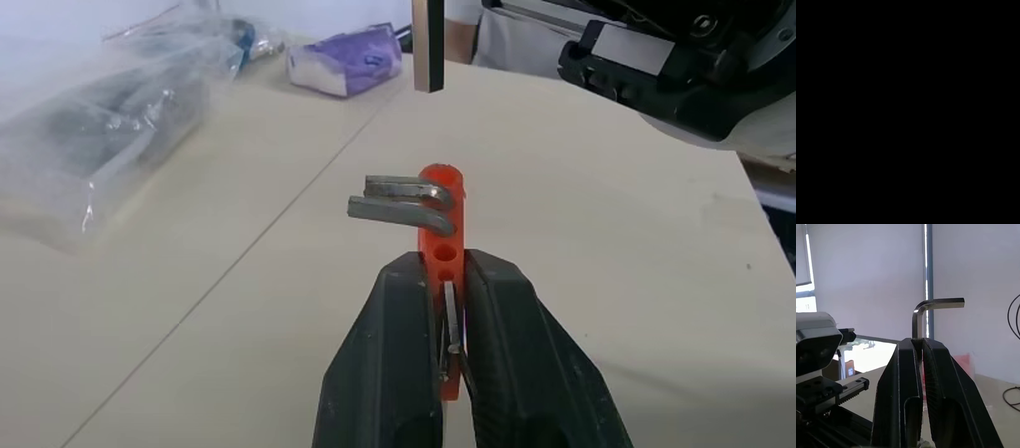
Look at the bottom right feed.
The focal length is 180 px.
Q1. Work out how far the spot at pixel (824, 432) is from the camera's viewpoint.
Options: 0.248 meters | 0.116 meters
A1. 0.116 meters

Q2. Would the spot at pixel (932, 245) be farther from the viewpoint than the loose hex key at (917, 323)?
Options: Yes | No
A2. Yes

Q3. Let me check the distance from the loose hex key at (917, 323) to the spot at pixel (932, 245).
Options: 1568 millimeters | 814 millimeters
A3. 814 millimeters

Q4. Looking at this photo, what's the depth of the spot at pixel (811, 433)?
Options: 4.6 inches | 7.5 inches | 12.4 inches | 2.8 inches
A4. 4.6 inches

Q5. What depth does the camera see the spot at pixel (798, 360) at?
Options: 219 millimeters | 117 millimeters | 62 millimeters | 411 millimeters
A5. 117 millimeters

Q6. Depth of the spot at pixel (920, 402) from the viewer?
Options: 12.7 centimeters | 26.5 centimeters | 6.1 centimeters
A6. 6.1 centimeters

